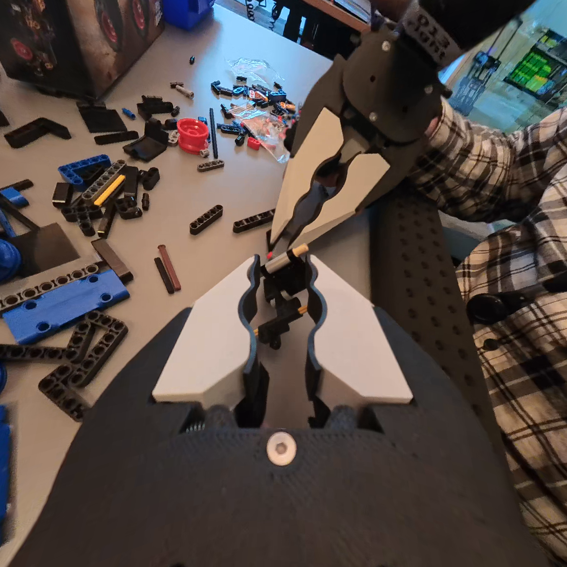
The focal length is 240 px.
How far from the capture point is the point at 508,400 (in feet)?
0.705

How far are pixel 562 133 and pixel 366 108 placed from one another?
0.274 meters

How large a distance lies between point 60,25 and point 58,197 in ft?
0.496

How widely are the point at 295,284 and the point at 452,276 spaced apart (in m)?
0.197

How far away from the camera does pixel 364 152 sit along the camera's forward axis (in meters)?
0.191

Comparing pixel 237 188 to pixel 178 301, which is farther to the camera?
pixel 237 188

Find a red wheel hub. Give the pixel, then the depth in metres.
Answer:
[191, 135], 0.237 metres

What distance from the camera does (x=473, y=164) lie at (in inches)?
11.35

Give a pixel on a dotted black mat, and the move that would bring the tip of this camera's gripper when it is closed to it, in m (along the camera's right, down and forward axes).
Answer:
(414, 275), offset (0.127, 0.008, 0.080)

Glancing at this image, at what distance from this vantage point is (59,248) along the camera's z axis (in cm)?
15.8

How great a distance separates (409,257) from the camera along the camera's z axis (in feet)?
0.798

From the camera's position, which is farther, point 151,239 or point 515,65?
point 515,65

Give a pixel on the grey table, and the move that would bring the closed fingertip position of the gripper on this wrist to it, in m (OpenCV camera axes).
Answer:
(190, 190), offset (-0.089, -0.074, 0.076)

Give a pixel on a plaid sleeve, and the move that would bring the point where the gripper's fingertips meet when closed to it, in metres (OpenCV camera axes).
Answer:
(490,172), offset (0.259, -0.124, 0.146)

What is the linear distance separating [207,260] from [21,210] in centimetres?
13.2

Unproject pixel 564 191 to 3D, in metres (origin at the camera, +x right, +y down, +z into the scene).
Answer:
(0.283, -0.093, 0.240)

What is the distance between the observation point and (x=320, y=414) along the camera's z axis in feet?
0.523

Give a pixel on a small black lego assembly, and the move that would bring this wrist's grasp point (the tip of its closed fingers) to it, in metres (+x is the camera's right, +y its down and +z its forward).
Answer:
[283, 285], offset (0.000, 0.017, 0.001)

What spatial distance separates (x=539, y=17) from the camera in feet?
8.112

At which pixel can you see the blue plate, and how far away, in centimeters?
(61, 304), 14.2 centimeters

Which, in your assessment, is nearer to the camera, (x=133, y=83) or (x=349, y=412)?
(x=349, y=412)

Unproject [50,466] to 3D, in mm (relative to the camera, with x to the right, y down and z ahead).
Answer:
(-111, 88, 114)

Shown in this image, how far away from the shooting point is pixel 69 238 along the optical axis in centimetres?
17.0
